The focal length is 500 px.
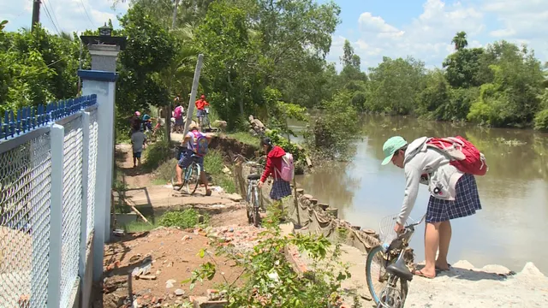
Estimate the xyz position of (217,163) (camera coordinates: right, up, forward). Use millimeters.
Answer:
(-1546, -271, 13906)

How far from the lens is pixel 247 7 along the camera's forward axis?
2817 cm

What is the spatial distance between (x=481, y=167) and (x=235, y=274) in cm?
280

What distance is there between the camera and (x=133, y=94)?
13023 mm

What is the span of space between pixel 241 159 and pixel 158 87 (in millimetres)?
2952

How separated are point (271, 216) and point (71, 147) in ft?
5.63

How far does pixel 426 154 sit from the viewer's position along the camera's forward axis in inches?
167

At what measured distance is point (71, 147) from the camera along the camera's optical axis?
3.71 m

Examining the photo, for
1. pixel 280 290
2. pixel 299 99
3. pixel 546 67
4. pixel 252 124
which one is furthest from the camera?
pixel 546 67

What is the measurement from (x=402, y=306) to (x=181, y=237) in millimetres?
3522

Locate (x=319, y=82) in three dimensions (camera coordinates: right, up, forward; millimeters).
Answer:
(2738, 4273, 30156)

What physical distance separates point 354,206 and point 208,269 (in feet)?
39.1

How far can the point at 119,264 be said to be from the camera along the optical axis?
5992 mm

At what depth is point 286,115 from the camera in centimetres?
2120

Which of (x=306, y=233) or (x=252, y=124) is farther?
(x=252, y=124)

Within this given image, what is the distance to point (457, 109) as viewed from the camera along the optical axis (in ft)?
176

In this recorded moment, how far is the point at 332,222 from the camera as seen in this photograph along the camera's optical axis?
7.59 metres

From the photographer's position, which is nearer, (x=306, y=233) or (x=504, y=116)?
(x=306, y=233)

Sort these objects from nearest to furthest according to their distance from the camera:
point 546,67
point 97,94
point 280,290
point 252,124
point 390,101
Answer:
point 280,290
point 97,94
point 252,124
point 546,67
point 390,101

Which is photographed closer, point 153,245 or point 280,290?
point 280,290

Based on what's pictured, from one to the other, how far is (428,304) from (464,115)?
5272cm

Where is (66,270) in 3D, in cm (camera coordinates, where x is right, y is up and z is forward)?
(-152, -85, 369)

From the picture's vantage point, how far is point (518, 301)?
3.90m
